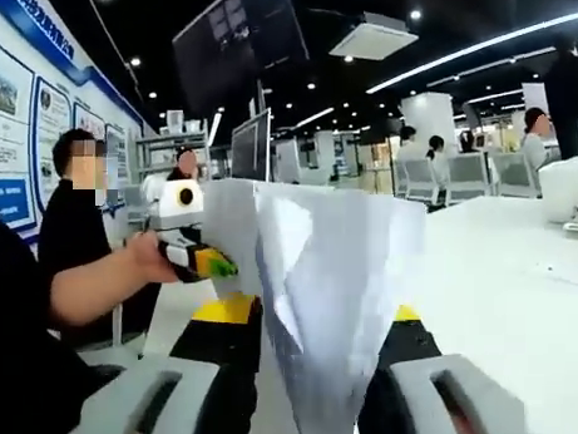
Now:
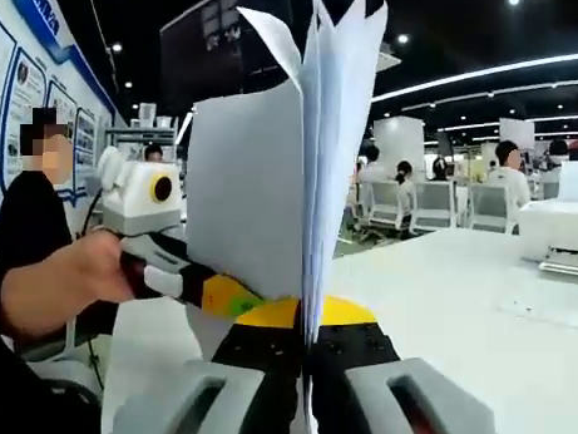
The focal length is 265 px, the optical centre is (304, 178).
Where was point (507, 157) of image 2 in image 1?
[534, 123]
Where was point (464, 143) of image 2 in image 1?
[494, 113]
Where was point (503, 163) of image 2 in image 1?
[530, 130]
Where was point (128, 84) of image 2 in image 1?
[152, 94]
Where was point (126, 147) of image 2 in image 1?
[158, 155]
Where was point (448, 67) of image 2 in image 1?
[465, 37]
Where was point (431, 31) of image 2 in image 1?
[442, 4]
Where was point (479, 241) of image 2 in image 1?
[506, 207]
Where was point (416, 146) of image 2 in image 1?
[446, 120]
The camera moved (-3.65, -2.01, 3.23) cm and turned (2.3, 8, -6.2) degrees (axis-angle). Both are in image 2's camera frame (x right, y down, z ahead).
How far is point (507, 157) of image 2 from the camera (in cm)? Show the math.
Match in image 1: (534, 123)
Lens distortion: too large to triangulate
Depth by eye: about 194.1 cm
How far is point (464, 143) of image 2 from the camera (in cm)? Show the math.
Match in image 1: (494, 113)
Lens distortion: too large to triangulate
Depth by eye: about 546.2 cm
